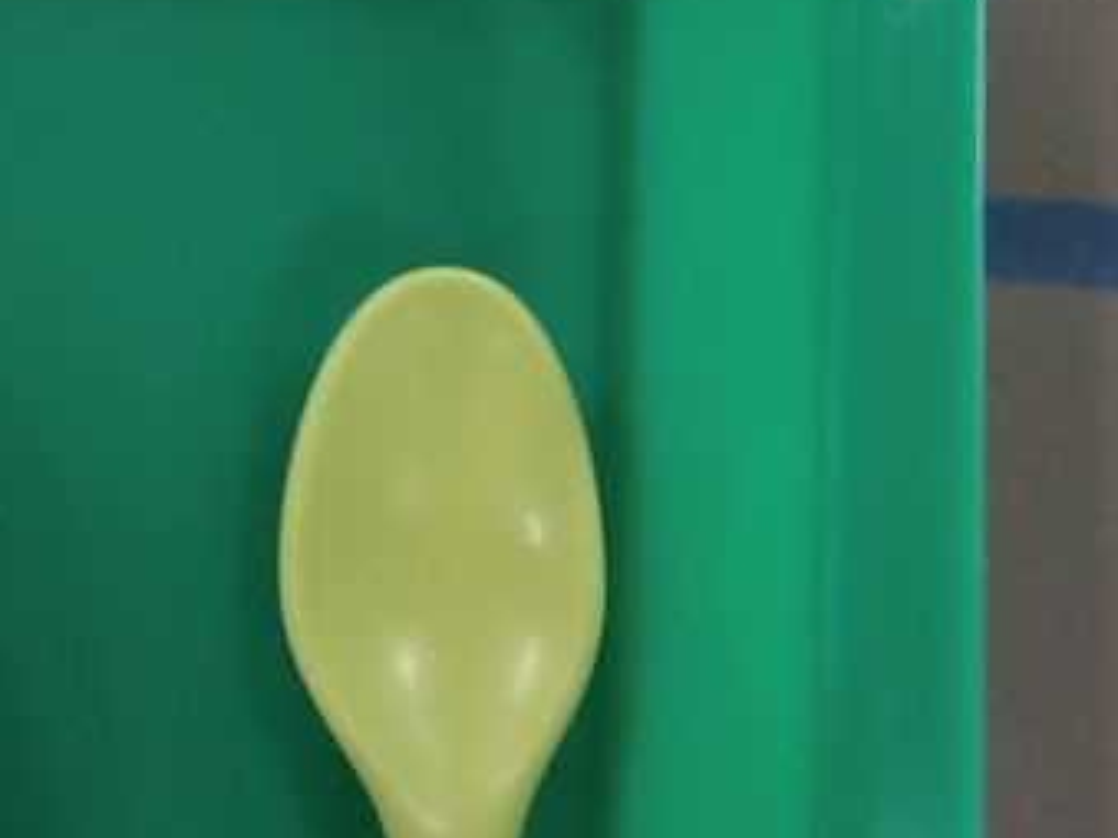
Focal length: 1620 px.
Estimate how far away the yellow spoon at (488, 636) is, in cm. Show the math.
Real size ≈ 3.3 cm
Endpoints: (288, 636), (598, 636)
Size in pixels = 598 − 288 = 310 px
Depth = focal length × real size / size in pixels = 1620 × 3.3 / 310 = 17.2 cm
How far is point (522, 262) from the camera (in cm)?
18.4
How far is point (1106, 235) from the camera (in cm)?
19.4
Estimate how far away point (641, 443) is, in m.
0.181
